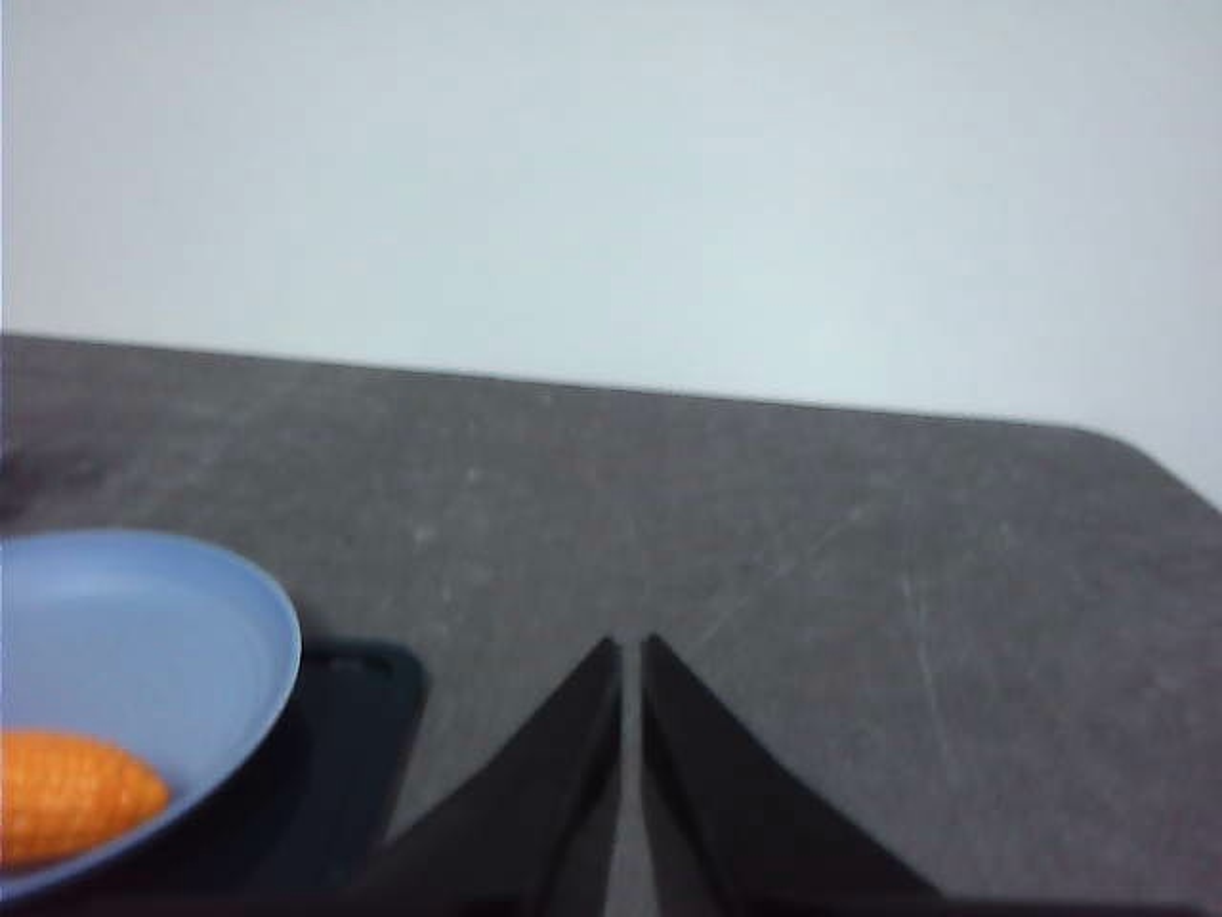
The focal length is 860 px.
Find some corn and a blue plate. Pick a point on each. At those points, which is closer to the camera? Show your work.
Corn: at (73, 791), depth ~ 26.5 cm
Blue plate: at (146, 640), depth ~ 37.5 cm
Comparison: 26.5 < 37.5
Answer: corn
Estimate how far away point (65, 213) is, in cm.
67.4
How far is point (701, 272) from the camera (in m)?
0.686
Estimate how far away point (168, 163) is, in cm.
65.7
